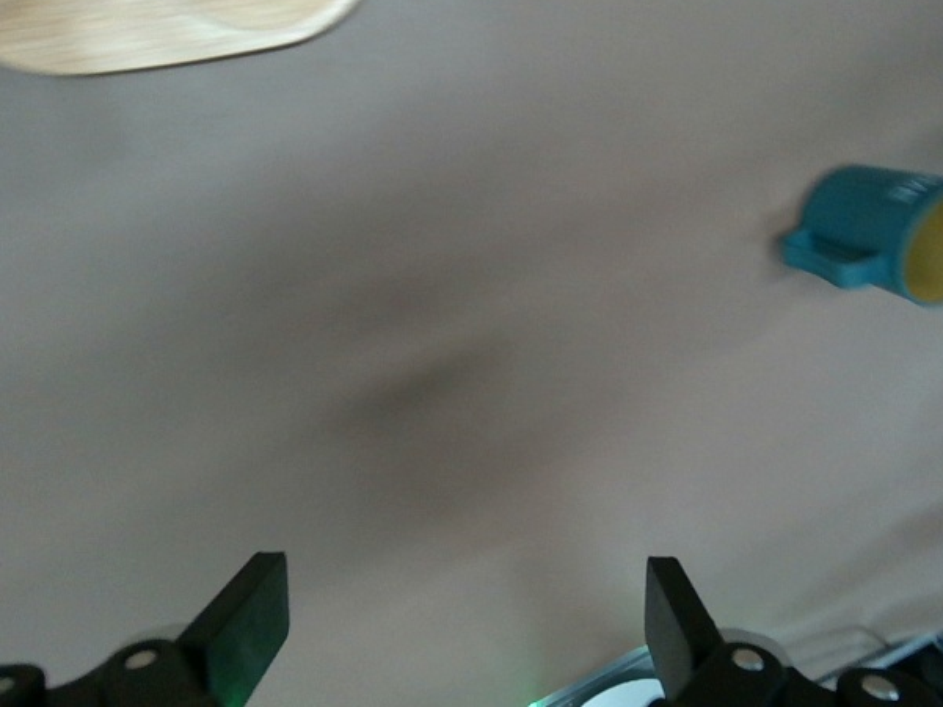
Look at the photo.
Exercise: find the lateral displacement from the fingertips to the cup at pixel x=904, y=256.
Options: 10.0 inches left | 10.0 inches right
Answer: 10.0 inches right
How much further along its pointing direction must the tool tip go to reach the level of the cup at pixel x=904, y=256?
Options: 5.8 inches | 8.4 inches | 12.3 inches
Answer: 8.4 inches
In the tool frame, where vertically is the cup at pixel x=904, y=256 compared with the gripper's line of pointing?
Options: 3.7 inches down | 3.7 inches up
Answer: 3.7 inches up
